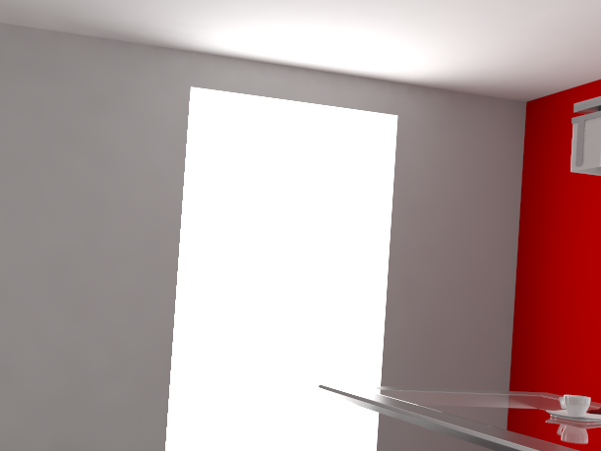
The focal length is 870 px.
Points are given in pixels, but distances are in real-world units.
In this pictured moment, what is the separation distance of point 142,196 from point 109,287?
21.1 inches

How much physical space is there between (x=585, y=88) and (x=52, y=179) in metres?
3.07

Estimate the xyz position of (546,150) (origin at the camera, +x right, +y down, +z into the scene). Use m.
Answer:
(1.49, -0.45, 5.51)

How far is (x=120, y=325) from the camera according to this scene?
15.4 ft

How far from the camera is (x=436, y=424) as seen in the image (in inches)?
77.9

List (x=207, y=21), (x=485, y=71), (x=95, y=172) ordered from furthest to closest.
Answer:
(x=485, y=71), (x=95, y=172), (x=207, y=21)

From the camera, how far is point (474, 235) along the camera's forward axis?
18.3 feet

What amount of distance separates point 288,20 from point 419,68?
106 centimetres

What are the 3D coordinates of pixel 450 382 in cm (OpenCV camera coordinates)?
(93, 97, 545)

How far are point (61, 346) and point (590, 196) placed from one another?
10.1ft

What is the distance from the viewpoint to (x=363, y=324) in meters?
5.56

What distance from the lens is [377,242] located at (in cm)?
549

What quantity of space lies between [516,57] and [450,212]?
1110 mm

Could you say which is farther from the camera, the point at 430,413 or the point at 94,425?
the point at 94,425

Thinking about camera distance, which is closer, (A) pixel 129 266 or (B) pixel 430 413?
(B) pixel 430 413

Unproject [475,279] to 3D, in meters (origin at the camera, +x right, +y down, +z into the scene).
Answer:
(1.09, 0.34, 5.55)

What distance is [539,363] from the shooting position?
17.6 feet

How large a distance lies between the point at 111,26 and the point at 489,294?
2818 mm

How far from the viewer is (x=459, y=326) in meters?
5.49

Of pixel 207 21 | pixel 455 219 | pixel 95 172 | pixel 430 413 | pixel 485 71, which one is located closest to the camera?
pixel 430 413

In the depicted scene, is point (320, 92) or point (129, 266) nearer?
point (129, 266)

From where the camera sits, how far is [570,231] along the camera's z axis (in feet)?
17.1

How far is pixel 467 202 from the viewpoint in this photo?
5555 millimetres
